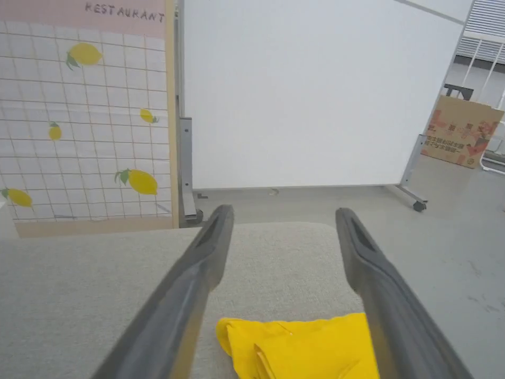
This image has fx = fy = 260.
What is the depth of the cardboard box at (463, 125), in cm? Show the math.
Physical size ~ 47.3 cm
Endpoints: (453, 162), (471, 101)
Size in pixels = sqrt((471 - 453)**2 + (162 - 101)**2) = 64 px
Distance from the camera = focal length * physical size / size in pixels = 260 * 47.3 / 64 = 192.2 cm
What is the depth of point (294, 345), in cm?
23.7
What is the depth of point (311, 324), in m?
0.28
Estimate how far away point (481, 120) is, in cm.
191.6
